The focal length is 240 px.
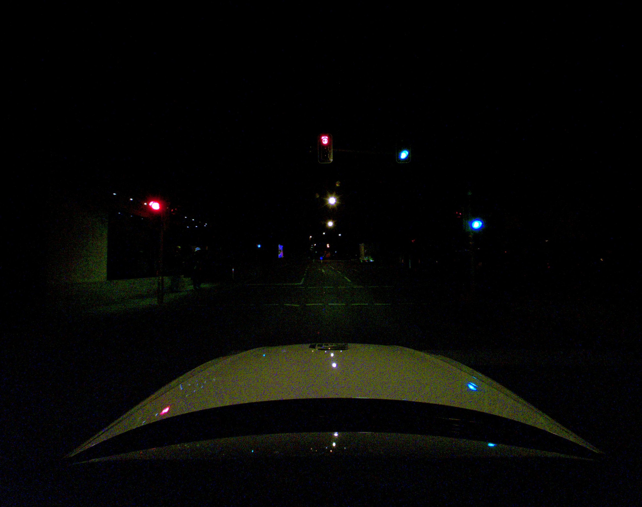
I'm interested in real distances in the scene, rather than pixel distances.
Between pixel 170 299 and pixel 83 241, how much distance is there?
2766mm

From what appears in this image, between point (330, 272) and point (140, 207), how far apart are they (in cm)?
1460

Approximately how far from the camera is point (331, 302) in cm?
763

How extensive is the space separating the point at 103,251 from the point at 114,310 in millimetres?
1991

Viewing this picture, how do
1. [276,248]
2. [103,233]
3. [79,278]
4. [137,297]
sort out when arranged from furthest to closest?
[276,248] > [137,297] > [103,233] > [79,278]

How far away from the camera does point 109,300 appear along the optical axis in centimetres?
737

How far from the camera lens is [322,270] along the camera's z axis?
72.8 ft

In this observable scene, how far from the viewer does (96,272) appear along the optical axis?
7009mm

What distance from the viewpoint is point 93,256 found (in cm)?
694

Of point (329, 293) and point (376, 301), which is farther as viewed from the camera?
point (329, 293)

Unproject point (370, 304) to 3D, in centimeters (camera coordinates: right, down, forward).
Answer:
(135, 156, 723)

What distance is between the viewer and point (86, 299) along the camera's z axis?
6689mm

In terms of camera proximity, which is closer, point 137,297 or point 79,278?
point 79,278

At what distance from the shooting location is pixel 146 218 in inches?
351

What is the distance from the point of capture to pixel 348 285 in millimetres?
11953

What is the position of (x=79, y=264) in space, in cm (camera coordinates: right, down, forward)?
(-668, 34, 653)

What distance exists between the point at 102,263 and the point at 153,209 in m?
2.30

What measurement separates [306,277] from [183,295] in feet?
26.2

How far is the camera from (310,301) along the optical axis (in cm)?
786

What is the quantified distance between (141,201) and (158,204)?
1.96 feet

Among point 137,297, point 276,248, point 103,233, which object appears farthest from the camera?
point 276,248

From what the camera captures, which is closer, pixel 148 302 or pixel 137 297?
pixel 148 302

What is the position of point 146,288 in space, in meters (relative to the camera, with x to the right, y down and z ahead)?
(-6.63, 1.34, 8.90)
